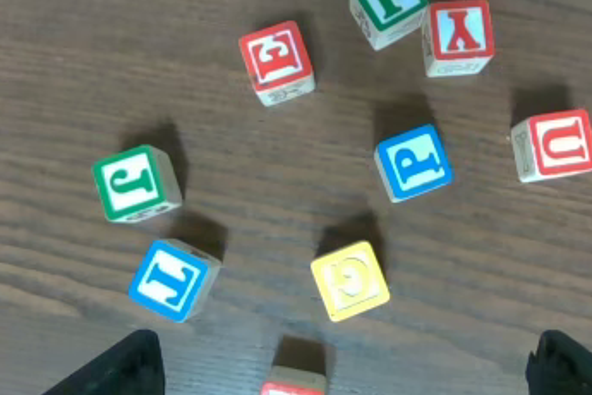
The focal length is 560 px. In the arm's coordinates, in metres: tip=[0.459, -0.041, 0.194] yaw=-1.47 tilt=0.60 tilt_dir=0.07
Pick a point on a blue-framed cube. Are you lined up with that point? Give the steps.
Blue-framed cube: at (412, 158)
Going straight down, the gripper lands at: (331, 288)
Gap right in the picture ≈ 0.037 m
Gap up in the picture ≈ 0.062 m
Picture right, in the arm's axes = (cos(yaw), sin(yaw)) = (cos(-1.47), sin(-1.47)) = (0.101, -0.995)
Picture up, in the arm's axes = (-sin(yaw), cos(yaw)) = (0.995, 0.101)
Move = gap right × picture right + gap up × picture up = 0.037 × (0.101, -0.995) + 0.062 × (0.995, 0.101) = (0.065, -0.031) m
New position = tip + move = (0.459, -0.041) + (0.065, -0.031) = (0.524, -0.072) m
Distance to move = √(0.065² + (-0.031)²) = 0.072 m
Lined up (within 0.02 m)? 0.072 ≥ 0.02, so no
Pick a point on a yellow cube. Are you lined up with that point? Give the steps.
Yellow cube: at (347, 270)
Going straight down, the gripper lands at: (331, 288)
Gap right in the picture ≈ 0.007 m
Gap up in the picture ≈ 0.008 m
Picture right, in the arm's axes = (cos(yaw), sin(yaw)) = (cos(-1.47), sin(-1.47)) = (0.101, -0.995)
Picture up, in the arm's axes = (-sin(yaw), cos(yaw)) = (0.995, 0.101)
Move = gap right × picture right + gap up × picture up = 0.007 × (0.101, -0.995) + 0.008 × (0.995, 0.101) = (0.009, -0.006) m
New position = tip + move = (0.459, -0.041) + (0.009, -0.006) = (0.468, -0.047) m
Distance to move = √(0.009² + (-0.006)²) = 0.011 m
Lined up (within 0.02 m)? 0.011 < 0.02, so yes
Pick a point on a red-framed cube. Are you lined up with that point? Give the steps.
Red-framed cube: at (275, 52)
Going straight down, the gripper lands at: (331, 288)
Gap right in the picture ≈ -0.030 m
Gap up in the picture ≈ 0.114 m
Picture right, in the arm's axes = (cos(yaw), sin(yaw)) = (cos(-1.47), sin(-1.47)) = (0.101, -0.995)
Picture up, in the arm's axes = (-sin(yaw), cos(yaw)) = (0.995, 0.101)
Move = gap right × picture right + gap up × picture up = -0.030 × (0.101, -0.995) + 0.114 × (0.995, 0.101) = (0.110, 0.041) m
New position = tip + move = (0.459, -0.041) + (0.110, 0.041) = (0.569, 0.000) m
Distance to move = √(0.110² + 0.041²) = 0.117 m
Lined up (within 0.02 m)? 0.117 ≥ 0.02, so no
